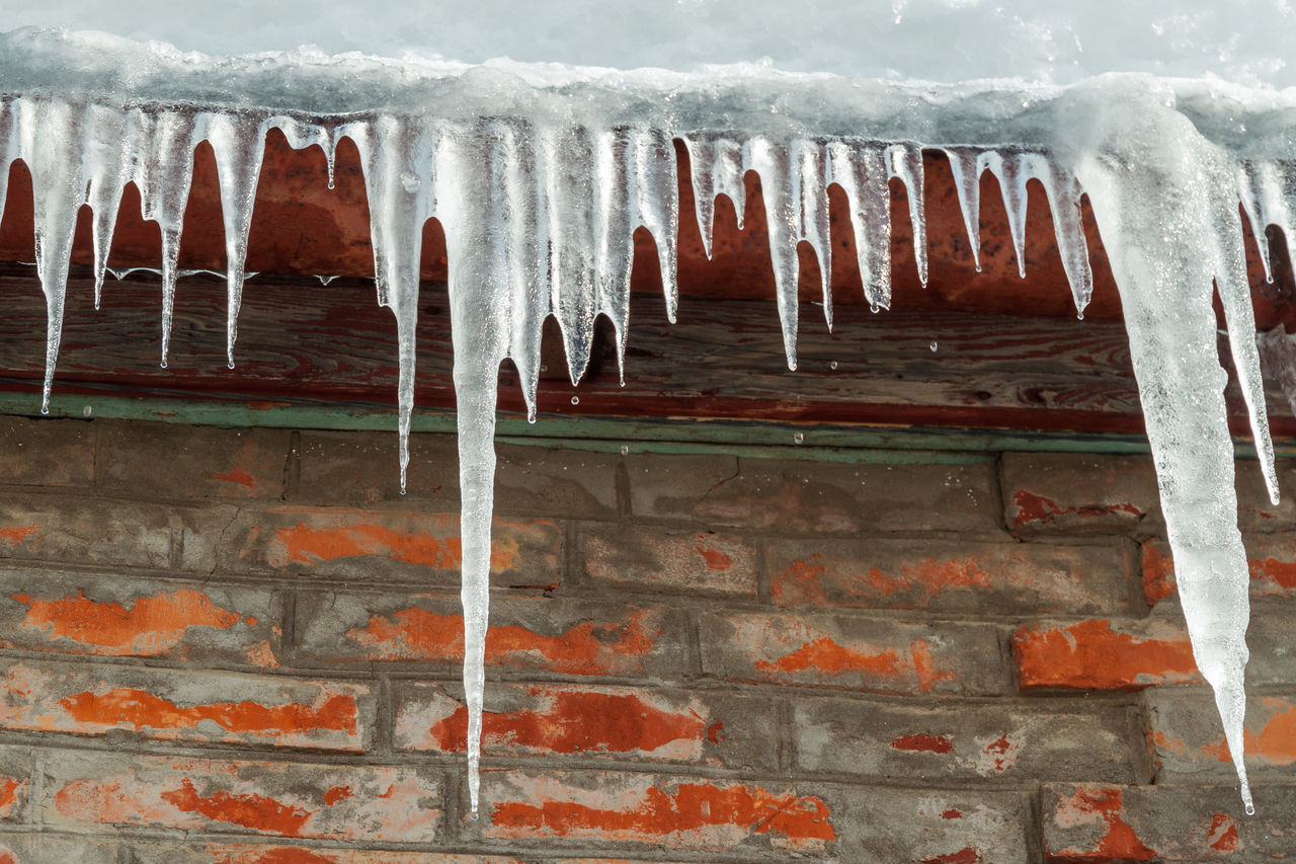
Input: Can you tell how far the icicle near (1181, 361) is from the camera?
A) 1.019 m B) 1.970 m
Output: A)
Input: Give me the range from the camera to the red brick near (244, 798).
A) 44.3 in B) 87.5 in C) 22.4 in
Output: A)
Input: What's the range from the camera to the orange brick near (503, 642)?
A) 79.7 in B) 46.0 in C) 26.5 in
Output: B)
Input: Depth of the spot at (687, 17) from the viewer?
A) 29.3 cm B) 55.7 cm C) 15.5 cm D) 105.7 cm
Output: D)
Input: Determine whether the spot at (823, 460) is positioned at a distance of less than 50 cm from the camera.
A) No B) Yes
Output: A)
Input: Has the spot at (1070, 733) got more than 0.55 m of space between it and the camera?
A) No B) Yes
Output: B)
